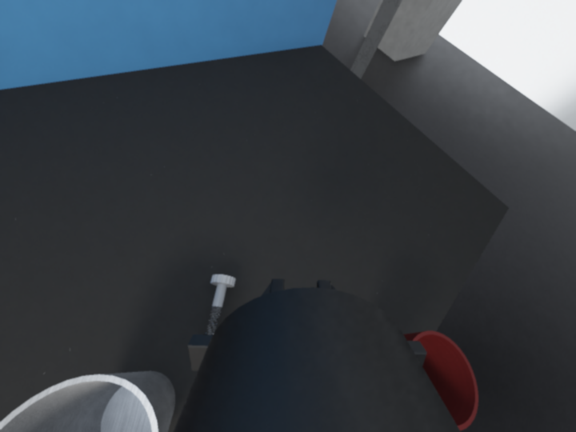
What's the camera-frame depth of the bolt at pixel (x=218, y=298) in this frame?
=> Looks like 250 millimeters.
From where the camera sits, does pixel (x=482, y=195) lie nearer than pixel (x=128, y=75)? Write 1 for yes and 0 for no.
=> 0
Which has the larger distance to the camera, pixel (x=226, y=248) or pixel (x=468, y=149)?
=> pixel (x=468, y=149)
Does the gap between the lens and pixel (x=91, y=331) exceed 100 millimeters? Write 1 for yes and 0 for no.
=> 1
